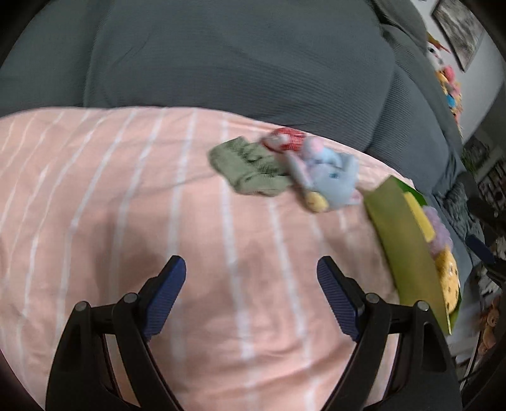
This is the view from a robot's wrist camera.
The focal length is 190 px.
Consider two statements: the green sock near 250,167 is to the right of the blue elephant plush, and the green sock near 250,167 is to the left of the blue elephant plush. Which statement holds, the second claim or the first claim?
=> the second claim
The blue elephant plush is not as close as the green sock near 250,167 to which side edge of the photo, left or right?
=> left
